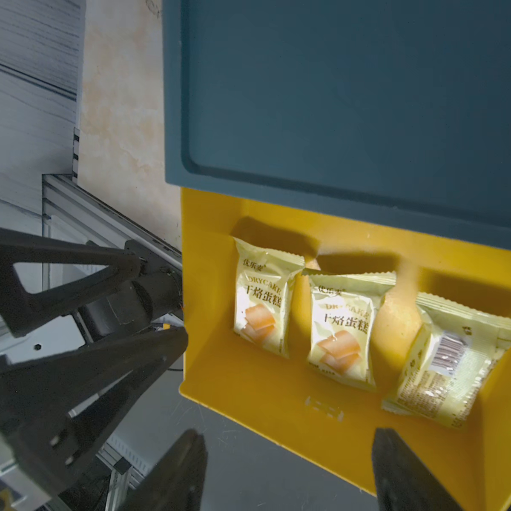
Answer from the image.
The side offset from the fingertips to the barcode-up packet at pixel x=454, y=362 works out to 8.7 centimetres to the right.
The forward distance from the fingertips along the gripper's axis to the barcode-up packet at pixel x=454, y=362 is 6.2 centimetres.
